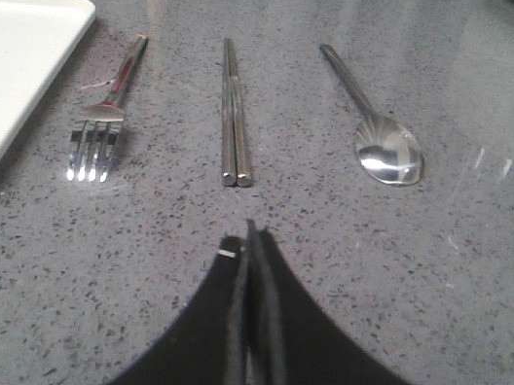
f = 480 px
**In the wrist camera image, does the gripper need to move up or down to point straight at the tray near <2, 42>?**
up

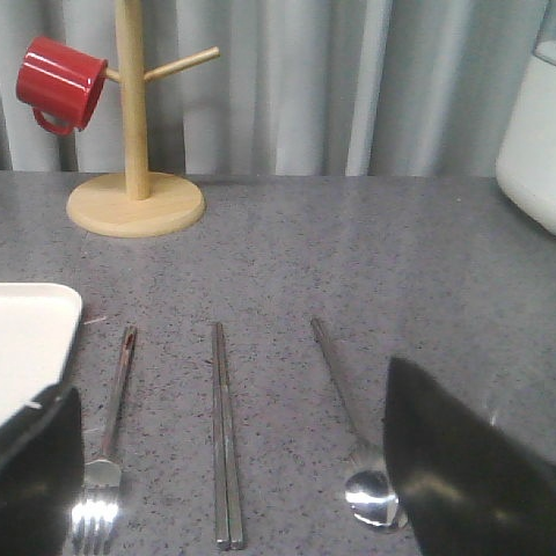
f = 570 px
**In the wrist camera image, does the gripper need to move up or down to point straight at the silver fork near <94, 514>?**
down

